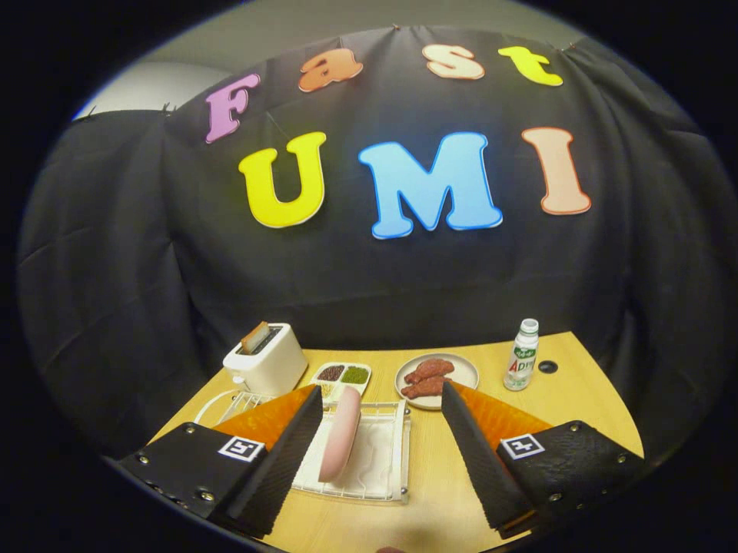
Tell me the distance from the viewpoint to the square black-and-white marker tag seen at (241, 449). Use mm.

60 millimeters.

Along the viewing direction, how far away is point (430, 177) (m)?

0.594 meters.

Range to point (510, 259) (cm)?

60.1 centimeters.

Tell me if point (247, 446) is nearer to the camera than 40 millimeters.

No.

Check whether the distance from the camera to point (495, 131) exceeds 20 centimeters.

Yes.

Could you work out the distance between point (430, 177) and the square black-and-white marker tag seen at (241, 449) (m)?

0.680 meters.

